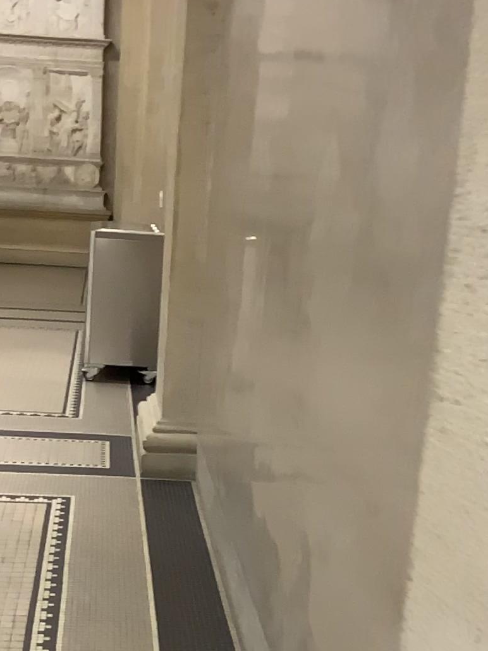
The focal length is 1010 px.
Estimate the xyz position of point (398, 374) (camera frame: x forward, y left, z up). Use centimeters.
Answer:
(167, -25, -8)

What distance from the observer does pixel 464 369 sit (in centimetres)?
88

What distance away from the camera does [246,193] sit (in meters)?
3.45

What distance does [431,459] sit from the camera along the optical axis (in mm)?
945

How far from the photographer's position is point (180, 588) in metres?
3.55

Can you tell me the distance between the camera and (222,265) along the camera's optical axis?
421 cm

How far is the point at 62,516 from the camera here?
4.11m

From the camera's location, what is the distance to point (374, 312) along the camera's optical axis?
1849 mm

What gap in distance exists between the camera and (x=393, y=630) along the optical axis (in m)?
1.61

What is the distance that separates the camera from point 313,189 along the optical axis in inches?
96.4
